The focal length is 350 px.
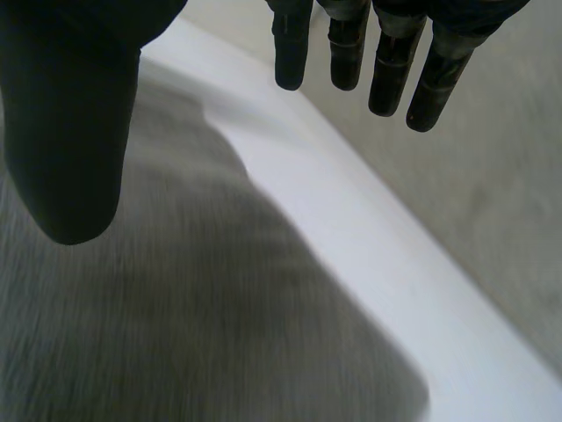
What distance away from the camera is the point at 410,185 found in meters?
0.673

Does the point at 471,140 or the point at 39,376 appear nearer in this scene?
the point at 39,376

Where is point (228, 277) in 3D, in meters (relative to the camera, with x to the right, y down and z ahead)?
(-0.032, 0.046, 0.229)

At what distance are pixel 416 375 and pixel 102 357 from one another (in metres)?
0.241

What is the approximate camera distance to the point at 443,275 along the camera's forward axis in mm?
511

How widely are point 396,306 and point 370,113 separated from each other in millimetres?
502

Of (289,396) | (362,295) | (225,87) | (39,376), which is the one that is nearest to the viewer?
(39,376)

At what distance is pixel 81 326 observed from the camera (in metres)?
0.153

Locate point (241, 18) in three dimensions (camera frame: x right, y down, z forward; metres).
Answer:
(-0.081, -0.427, 0.776)

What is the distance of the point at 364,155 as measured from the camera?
743mm

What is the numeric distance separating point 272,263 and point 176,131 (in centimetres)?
16.5

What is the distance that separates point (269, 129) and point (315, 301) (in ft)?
1.006

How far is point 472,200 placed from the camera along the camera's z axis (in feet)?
1.959

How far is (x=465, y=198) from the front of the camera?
60.5 cm

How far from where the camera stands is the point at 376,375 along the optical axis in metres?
0.248

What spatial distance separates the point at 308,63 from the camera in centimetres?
86.4

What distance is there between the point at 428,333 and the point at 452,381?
1.89 inches

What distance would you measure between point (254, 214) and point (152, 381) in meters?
0.175

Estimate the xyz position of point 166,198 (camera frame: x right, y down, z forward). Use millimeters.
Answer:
(-81, -7, 251)

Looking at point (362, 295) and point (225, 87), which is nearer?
point (362, 295)

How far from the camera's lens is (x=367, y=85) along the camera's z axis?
0.749m

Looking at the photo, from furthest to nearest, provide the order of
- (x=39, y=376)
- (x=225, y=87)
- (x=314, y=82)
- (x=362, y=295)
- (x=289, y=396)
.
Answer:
(x=314, y=82)
(x=225, y=87)
(x=362, y=295)
(x=289, y=396)
(x=39, y=376)

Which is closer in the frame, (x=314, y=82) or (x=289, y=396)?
(x=289, y=396)
